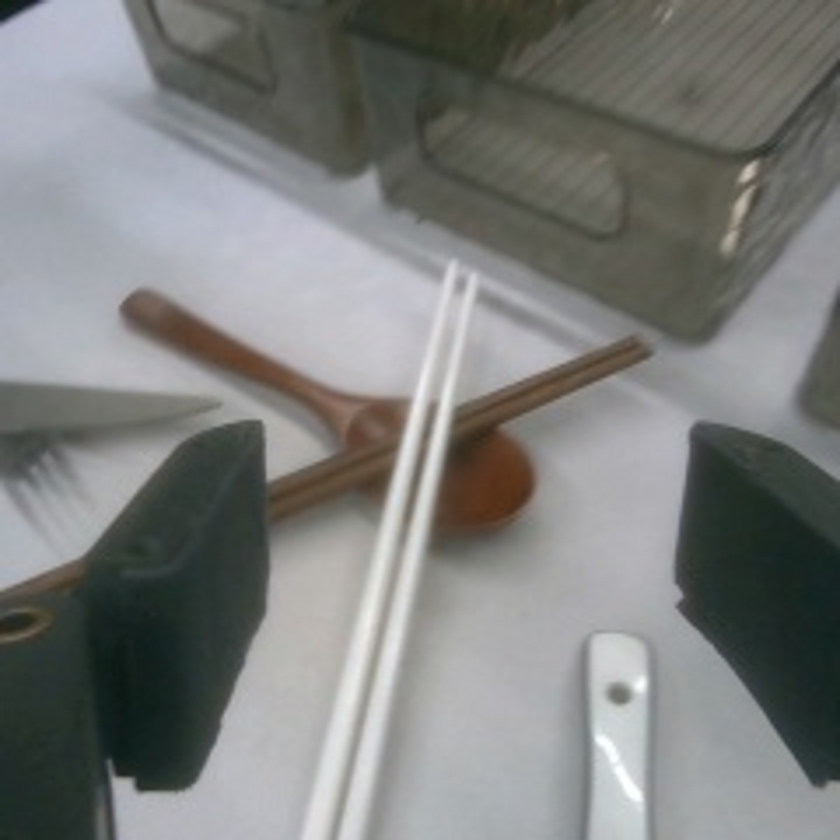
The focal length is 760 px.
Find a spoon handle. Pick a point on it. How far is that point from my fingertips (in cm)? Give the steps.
Where the fingertips would meet: at (465, 465), depth ≈ 11.2 cm
Spoon handle: at (617, 736), depth ≈ 18.0 cm
Forward = object depth − fingertip depth = 18.0 − 11.2 = 6.8 cm
Right of the fingertips ≈ 4.1 cm
Down from the fingertips ≈ 6.8 cm
Distance = √(forward² + right² + down²) = √(6.8² + 4.1² + 6.8²) = 10.5 cm
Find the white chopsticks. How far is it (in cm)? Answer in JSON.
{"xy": [400, 540], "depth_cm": 22.9}
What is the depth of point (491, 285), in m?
0.287
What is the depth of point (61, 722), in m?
0.054
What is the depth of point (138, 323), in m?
0.292
